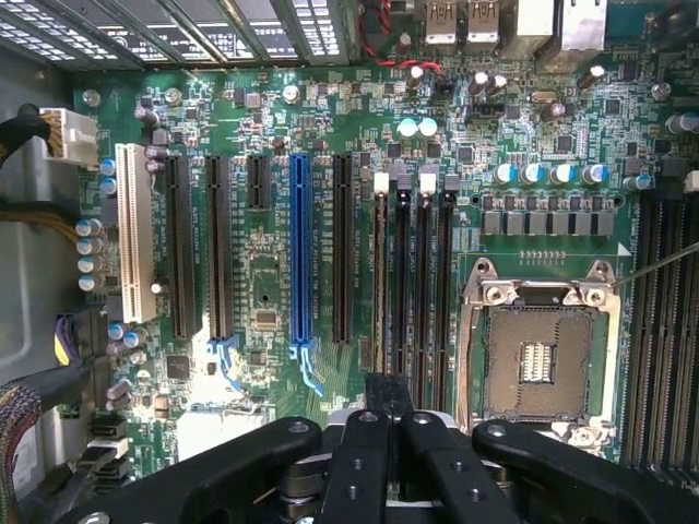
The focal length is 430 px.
The camera sees point (352, 216) at a depth of 20.4cm.
The distance between the lens and point (496, 116) is 19.2cm.
Taking depth into account, point (496, 116) and point (690, 404) are 16.9cm apart.
From where the picture was taken, point (690, 404) is about 20.7cm away.
Point (640, 204) appears at a camera distance of 19.8cm.
